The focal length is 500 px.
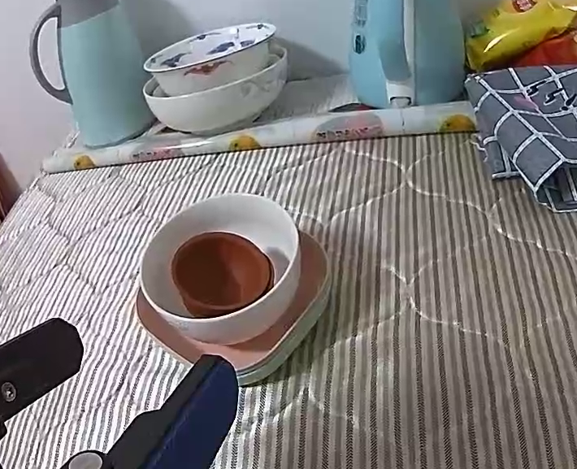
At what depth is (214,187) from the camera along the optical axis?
1.818 ft

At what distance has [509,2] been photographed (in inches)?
21.84

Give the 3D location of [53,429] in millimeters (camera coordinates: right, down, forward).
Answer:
(-207, 157, 366)

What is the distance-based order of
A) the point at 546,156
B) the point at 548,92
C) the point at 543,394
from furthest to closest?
the point at 548,92
the point at 546,156
the point at 543,394

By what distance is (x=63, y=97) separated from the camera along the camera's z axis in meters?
0.650

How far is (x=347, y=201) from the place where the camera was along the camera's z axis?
1.588 ft

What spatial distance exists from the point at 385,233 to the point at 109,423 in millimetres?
287

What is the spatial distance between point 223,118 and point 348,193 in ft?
0.628

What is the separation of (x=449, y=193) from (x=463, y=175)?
3.3 cm

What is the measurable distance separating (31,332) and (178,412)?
0.070 meters

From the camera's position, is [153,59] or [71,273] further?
[153,59]

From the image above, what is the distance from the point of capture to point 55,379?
14.0cm

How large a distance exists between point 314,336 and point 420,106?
295 mm

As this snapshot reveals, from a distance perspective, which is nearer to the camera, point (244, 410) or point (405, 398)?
point (405, 398)

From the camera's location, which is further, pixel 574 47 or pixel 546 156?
pixel 574 47

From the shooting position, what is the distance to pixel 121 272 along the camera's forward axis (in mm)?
488

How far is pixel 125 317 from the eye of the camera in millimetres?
440

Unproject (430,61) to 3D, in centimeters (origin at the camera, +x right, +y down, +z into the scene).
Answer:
(15.3, -19.7, 52.7)

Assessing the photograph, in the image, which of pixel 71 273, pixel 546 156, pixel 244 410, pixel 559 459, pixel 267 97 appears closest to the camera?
pixel 559 459

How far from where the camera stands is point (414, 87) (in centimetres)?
54.0

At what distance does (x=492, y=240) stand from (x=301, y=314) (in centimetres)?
18.1

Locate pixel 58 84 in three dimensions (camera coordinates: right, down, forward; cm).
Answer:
(-42.1, -24.8, 79.1)

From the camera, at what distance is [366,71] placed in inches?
22.12
